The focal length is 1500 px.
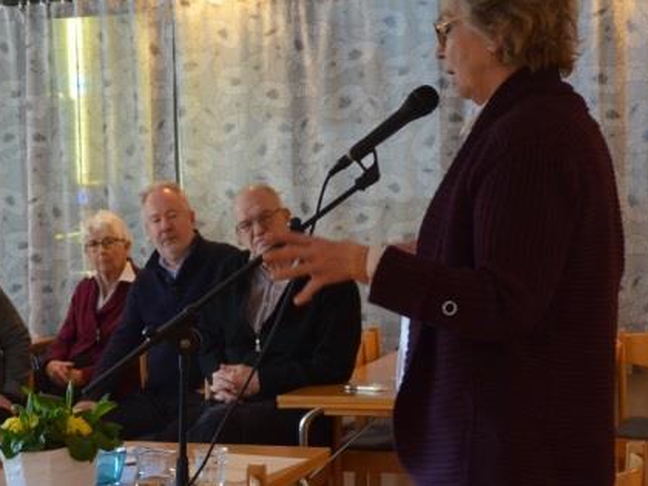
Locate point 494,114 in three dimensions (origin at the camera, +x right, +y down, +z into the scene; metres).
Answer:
(0.25, -0.19, 2.23)

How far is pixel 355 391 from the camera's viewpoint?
451 cm

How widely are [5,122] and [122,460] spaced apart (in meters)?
3.47

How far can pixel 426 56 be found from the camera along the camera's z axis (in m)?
5.90

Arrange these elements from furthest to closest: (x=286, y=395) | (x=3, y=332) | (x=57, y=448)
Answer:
(x=3, y=332)
(x=286, y=395)
(x=57, y=448)

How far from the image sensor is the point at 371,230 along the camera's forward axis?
5987mm

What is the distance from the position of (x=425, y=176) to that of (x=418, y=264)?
151 inches

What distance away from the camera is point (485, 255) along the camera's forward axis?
2143mm

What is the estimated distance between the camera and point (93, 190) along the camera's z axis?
6.28 meters

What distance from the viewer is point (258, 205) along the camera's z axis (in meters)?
5.11

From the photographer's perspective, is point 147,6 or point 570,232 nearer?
point 570,232

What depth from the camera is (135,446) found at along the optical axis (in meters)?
3.53

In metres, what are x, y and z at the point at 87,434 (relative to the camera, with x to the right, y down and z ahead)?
(-0.46, 0.38, 2.91)

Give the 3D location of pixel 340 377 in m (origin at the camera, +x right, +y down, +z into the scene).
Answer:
(0.05, 0.43, 4.83)

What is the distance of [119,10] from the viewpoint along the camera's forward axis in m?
6.21

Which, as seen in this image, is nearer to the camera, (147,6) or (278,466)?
(278,466)

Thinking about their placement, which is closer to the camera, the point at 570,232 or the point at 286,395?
the point at 570,232

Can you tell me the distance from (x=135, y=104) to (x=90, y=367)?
3.82 feet

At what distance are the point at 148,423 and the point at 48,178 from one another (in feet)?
4.81

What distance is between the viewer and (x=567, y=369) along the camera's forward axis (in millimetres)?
2206

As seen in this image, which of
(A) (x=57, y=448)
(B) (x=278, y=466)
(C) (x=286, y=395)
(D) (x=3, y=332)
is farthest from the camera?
(D) (x=3, y=332)

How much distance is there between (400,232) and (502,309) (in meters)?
3.89

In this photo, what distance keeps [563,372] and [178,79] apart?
4167 mm
